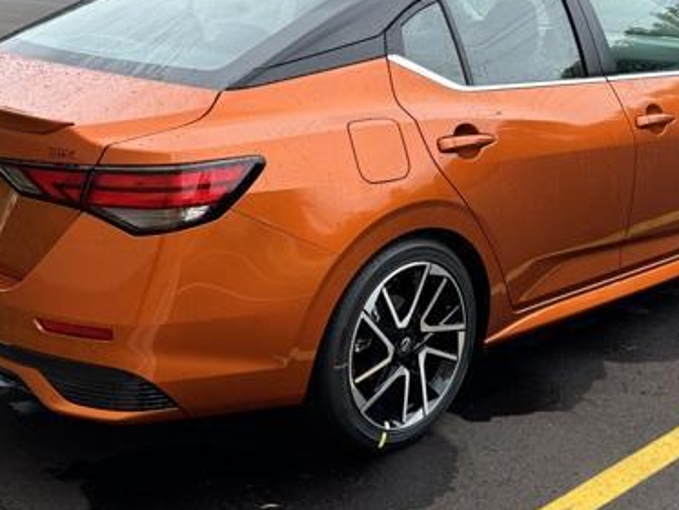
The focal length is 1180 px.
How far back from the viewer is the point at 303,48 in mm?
3599

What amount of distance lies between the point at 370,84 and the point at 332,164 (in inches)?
14.2

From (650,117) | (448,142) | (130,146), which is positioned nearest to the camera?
(130,146)

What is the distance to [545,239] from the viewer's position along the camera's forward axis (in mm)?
4122

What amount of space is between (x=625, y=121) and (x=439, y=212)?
41.5 inches

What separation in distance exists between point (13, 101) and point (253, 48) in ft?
2.41

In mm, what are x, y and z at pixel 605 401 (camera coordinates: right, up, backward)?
(949, -523, -4240)

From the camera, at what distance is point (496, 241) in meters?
3.93

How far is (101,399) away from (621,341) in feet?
7.65

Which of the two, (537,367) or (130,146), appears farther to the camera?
(537,367)

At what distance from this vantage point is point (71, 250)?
320 cm

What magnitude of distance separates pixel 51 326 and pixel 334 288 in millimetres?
794

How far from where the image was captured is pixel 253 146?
3.30m

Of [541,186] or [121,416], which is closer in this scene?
[121,416]

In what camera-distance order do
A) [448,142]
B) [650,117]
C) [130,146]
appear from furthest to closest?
[650,117] > [448,142] > [130,146]

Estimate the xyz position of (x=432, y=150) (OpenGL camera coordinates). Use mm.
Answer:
(289, 326, -3673)

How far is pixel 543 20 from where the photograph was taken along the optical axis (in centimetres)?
427

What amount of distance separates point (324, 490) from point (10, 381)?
98 cm

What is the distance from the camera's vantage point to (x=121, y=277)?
3.17 m

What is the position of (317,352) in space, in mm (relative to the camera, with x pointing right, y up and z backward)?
(-63, -284, -3485)

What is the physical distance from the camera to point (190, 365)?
10.8ft

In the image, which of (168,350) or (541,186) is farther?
(541,186)

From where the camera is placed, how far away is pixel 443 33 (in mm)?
3920
